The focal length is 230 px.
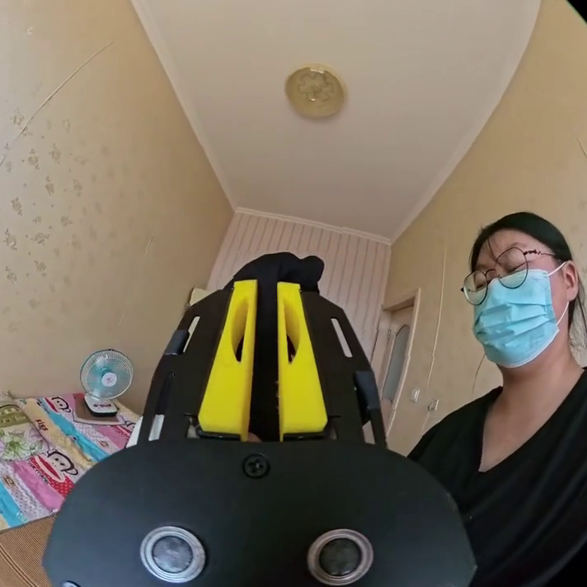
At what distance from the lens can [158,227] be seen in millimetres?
2059

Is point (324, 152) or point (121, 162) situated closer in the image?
point (121, 162)

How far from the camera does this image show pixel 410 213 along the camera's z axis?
2.774m

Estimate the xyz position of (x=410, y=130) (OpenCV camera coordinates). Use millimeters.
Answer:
(1123, -1471, 1687)

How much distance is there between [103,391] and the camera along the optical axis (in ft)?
4.221

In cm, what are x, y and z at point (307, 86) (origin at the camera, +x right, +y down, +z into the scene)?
(16.7, -173.8, 149.6)

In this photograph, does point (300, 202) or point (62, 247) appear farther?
point (300, 202)

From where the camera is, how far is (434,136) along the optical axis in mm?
1648

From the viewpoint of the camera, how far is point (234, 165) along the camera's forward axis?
2711mm

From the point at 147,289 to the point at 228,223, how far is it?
2.023 meters

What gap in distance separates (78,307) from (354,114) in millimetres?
2840

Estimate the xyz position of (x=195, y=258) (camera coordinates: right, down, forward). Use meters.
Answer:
(-1.325, -0.475, 2.946)

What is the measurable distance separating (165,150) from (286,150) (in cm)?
131.5

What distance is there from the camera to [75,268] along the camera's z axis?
120.0cm

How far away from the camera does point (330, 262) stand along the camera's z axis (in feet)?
11.125

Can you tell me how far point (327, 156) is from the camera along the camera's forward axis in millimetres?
2281

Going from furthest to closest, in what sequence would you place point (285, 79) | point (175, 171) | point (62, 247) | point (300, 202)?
1. point (300, 202)
2. point (175, 171)
3. point (285, 79)
4. point (62, 247)

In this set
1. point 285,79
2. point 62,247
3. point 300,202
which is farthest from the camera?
point 300,202

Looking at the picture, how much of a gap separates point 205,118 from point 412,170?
2.334 metres

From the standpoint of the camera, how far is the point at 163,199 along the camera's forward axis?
79.50 inches

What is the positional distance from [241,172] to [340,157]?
1379mm

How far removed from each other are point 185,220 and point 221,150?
3.309 ft

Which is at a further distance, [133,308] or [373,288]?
[373,288]
